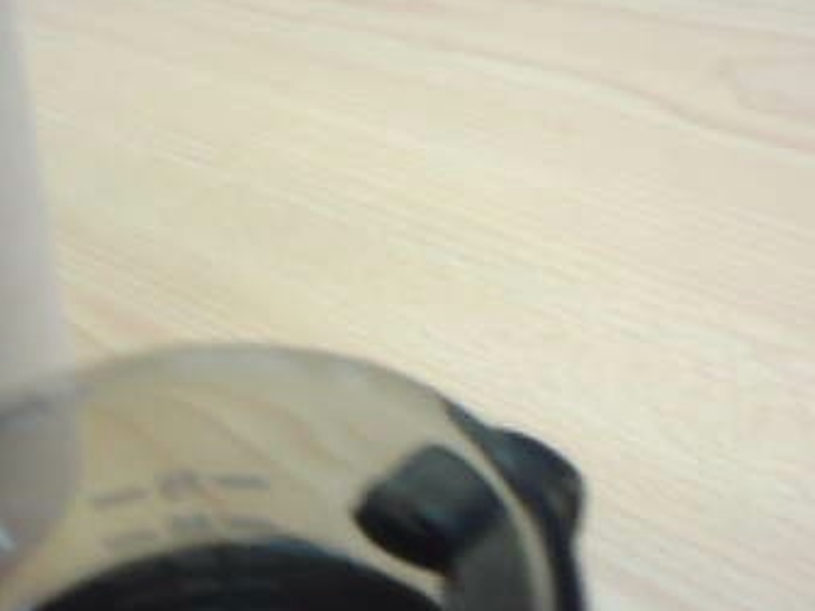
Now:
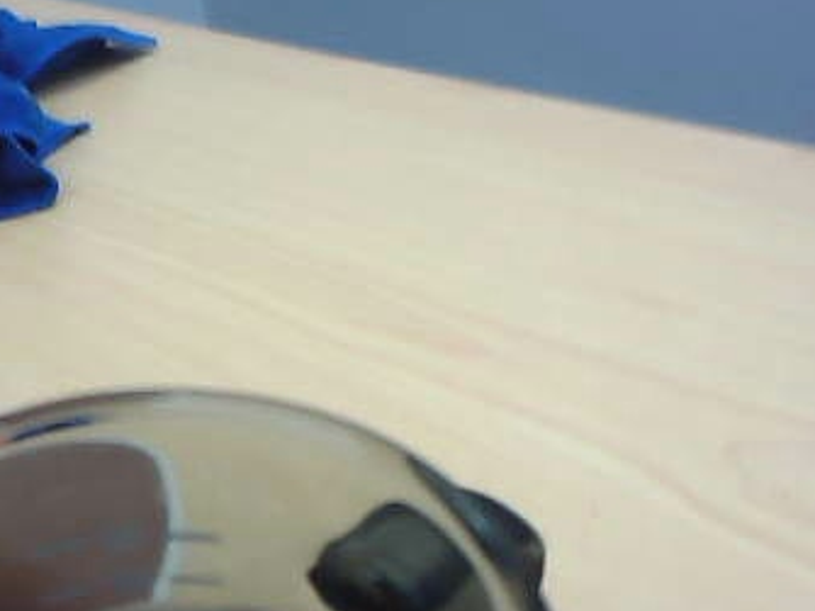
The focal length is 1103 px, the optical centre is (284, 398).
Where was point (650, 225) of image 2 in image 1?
out of view
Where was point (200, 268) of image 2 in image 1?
out of view
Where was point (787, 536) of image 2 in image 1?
[785, 133]
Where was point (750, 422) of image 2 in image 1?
[742, 43]
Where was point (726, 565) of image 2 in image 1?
[717, 162]
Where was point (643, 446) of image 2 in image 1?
[622, 71]
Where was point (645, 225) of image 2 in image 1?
out of view
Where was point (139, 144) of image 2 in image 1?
out of view
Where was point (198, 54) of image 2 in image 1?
out of view
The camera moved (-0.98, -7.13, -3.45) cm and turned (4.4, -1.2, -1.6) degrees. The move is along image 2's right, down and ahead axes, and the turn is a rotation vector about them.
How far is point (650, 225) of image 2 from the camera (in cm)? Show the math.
In image 1: out of view, so can't triangulate
Depth by eye ~ 41.6 cm
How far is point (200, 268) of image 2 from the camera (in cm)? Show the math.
In image 1: out of view, so can't triangulate
Depth by eye ~ 42.9 cm
